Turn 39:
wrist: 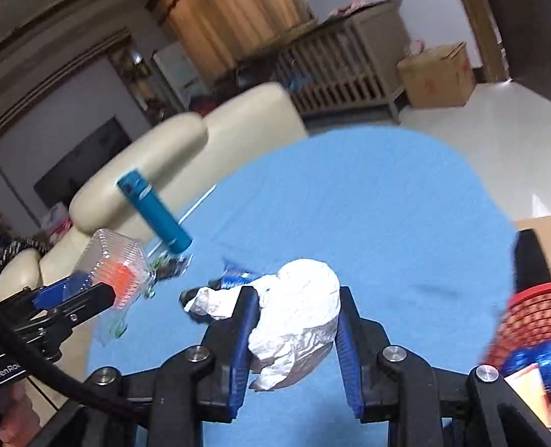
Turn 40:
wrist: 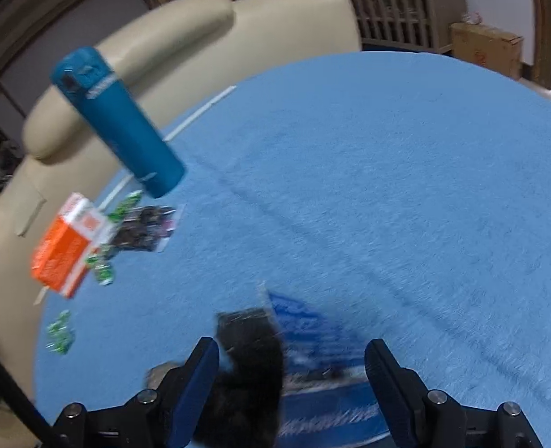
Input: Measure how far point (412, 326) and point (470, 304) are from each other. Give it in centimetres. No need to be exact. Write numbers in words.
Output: four centimetres
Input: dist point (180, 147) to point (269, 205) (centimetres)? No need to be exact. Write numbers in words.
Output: twenty-four centimetres
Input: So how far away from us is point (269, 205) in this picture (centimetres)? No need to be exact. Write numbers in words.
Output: twenty-five centimetres
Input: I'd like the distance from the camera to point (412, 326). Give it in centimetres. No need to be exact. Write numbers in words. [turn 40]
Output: fourteen centimetres
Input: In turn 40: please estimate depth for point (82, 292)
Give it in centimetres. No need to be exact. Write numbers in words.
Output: twenty-nine centimetres
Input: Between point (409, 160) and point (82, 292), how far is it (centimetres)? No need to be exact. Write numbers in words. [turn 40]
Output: forty-one centimetres
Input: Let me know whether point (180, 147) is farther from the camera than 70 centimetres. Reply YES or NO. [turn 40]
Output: NO
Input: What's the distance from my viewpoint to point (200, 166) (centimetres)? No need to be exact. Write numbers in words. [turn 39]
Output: ninety-eight centimetres
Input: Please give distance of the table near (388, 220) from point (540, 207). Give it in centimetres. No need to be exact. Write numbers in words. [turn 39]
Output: one hundred two centimetres
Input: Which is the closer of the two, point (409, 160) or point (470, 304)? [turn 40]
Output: point (470, 304)
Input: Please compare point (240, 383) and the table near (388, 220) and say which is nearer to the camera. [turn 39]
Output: point (240, 383)
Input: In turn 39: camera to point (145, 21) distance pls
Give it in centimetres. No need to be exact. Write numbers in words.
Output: three hundred sixty-five centimetres
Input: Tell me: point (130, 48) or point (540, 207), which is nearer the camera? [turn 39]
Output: point (540, 207)
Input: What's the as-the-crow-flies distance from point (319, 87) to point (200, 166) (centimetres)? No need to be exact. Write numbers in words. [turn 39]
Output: one hundred seventy-two centimetres
